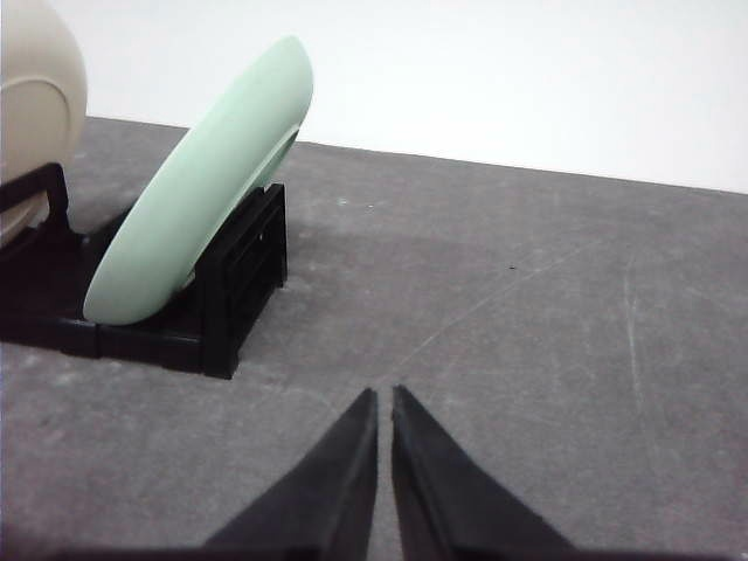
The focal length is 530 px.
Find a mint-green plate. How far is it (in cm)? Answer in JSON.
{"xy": [229, 157], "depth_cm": 23.6}
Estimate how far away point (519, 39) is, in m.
0.624
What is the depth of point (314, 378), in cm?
31.6
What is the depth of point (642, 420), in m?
0.306
